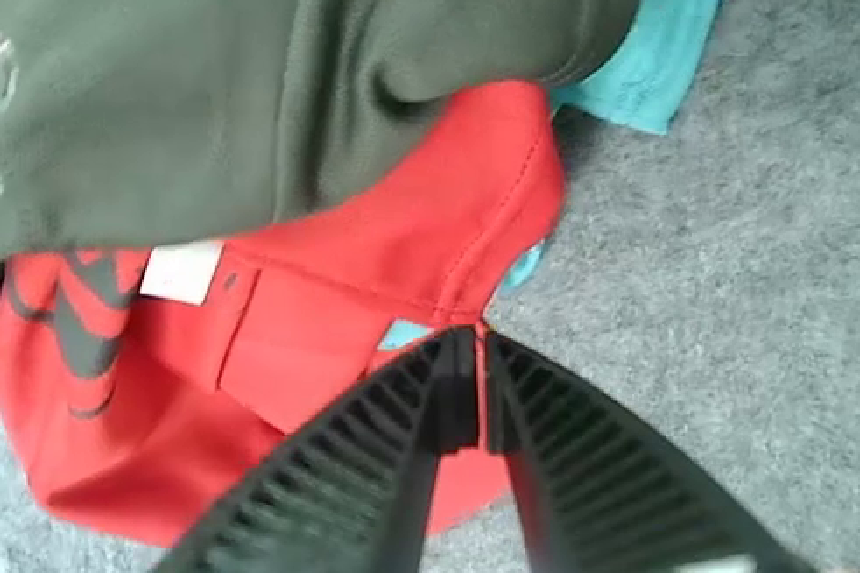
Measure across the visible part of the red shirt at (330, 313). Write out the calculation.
Real span ≈ 16.9 cm
Endpoints: (8, 432), (549, 233)
Span in the image = sqrt((549 - 8)^2 + (432 - 233)^2) = 576 px
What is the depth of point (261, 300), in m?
0.22
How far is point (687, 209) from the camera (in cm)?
24.8
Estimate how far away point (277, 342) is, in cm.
23.1
